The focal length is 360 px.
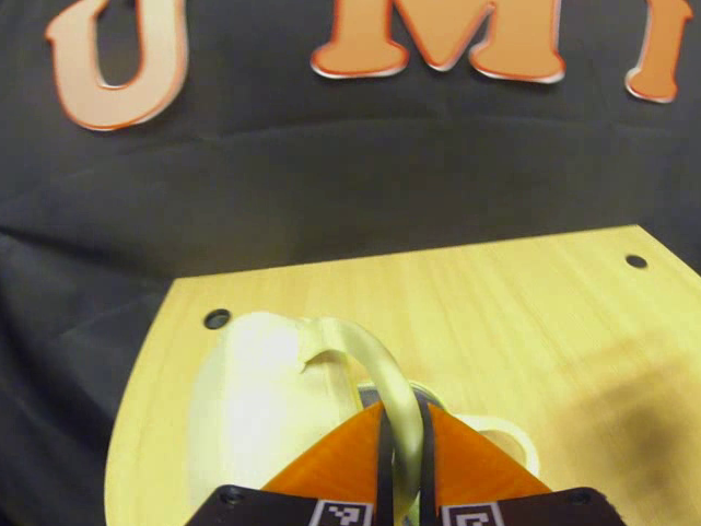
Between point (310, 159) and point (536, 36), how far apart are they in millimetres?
413

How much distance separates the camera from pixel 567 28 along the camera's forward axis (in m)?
0.33

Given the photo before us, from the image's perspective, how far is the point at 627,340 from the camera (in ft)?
1.47

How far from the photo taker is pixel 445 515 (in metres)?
0.06

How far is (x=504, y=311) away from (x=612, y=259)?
337 mm

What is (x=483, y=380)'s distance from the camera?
1.506 ft

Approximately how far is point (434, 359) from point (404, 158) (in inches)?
14.41

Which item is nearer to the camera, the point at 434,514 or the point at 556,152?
the point at 434,514

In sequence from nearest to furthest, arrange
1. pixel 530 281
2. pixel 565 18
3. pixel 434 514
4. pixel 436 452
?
pixel 434 514
pixel 436 452
pixel 565 18
pixel 530 281

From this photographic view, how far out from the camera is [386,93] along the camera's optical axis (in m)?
0.44

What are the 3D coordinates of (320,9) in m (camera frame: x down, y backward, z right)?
(-0.365, -0.336, -0.056)

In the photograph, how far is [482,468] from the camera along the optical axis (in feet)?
0.29

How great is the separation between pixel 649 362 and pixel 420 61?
0.65m

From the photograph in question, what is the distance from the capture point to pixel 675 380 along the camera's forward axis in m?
0.35

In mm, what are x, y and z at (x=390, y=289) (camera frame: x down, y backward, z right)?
(57, -661, 76)

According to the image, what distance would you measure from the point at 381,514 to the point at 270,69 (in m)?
0.51

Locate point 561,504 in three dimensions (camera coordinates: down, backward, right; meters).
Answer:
(0.072, -0.056, 0.050)

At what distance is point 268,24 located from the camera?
34.9 centimetres

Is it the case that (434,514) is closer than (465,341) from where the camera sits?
Yes

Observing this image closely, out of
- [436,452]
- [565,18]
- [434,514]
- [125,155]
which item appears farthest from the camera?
[125,155]

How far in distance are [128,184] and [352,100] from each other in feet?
1.39

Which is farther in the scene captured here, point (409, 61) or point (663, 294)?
point (663, 294)

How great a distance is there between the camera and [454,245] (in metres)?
0.70
